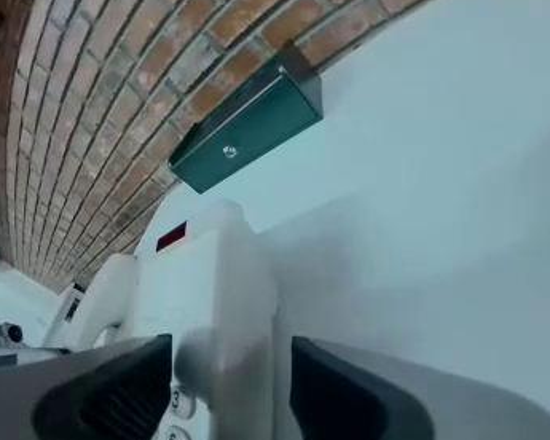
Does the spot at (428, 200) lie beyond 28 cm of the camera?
no

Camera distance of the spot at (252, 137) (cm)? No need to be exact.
The spot at (252, 137) sits about 30 cm away.

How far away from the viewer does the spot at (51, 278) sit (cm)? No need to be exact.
Depth: 137 cm.

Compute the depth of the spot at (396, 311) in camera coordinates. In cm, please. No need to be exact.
About 12 cm.

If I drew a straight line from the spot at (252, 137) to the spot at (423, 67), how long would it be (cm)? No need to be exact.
Around 21 cm.

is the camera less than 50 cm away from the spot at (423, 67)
yes

